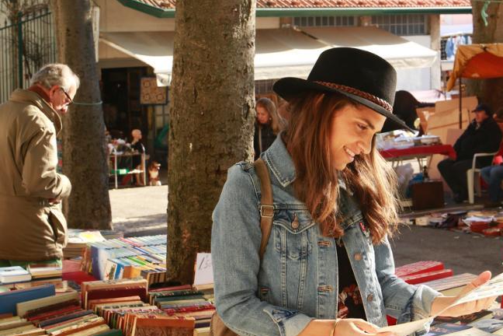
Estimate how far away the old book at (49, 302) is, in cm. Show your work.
Edge pixels: (16, 307), (79, 295)
Actual size ≈ 30.2 cm
Size in pixels = √((79 - 16)² + (307 - 295)²) = 64 px
Focal length ≈ 940 px
Distance = focal length × actual size / size in pixels = 940 × 30.2 / 64 = 443.6 cm
